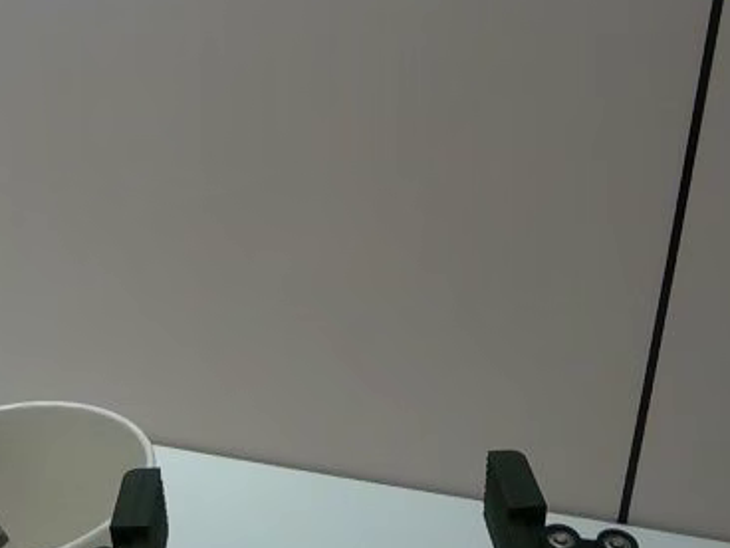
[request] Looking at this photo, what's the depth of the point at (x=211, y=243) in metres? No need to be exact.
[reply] 0.39
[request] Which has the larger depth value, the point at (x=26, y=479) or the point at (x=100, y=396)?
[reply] point at (x=100, y=396)
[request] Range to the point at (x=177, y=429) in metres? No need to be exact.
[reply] 0.45
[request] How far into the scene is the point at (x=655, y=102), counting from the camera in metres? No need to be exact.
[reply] 0.32
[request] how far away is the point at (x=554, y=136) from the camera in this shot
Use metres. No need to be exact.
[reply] 0.34
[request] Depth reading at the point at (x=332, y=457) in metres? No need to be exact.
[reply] 0.43
